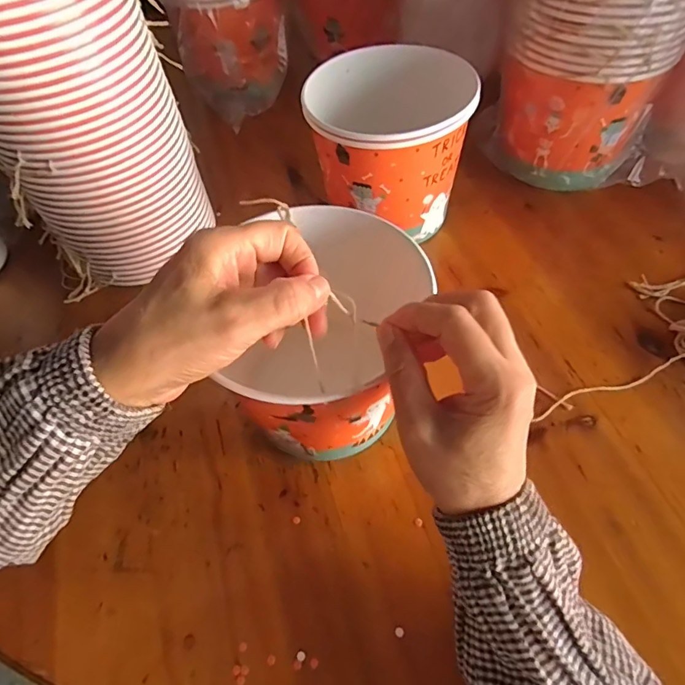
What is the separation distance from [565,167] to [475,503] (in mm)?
438

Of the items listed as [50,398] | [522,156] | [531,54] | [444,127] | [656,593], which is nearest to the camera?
[50,398]

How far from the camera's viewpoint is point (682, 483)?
348mm

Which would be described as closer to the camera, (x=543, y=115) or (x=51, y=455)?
(x=51, y=455)

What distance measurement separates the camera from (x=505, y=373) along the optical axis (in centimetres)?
21.3

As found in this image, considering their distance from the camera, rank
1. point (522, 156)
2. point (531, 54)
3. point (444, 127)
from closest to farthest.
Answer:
point (444, 127), point (531, 54), point (522, 156)

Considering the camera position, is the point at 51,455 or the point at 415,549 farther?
the point at 415,549

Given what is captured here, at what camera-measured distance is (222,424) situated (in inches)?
15.95

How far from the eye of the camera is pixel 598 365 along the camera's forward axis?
0.411 meters

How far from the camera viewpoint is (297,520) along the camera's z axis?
354 millimetres

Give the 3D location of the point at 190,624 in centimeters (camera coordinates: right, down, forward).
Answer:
(-10.3, 19.1, 31.9)

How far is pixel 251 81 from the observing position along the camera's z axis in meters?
0.686

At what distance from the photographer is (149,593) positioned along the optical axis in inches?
13.03

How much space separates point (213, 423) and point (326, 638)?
0.188 m

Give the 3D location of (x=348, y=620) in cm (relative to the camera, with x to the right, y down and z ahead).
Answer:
(0.4, 18.4, 31.3)

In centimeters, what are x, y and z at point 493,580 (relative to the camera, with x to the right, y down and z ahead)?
(7.3, 11.5, 22.7)

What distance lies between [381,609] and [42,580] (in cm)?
24.1

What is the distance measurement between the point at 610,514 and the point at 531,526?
0.154 m

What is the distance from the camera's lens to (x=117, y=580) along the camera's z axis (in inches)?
13.29

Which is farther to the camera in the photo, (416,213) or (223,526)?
(416,213)

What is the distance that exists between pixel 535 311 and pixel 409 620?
0.952 feet

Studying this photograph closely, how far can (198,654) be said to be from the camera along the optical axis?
30.8 cm
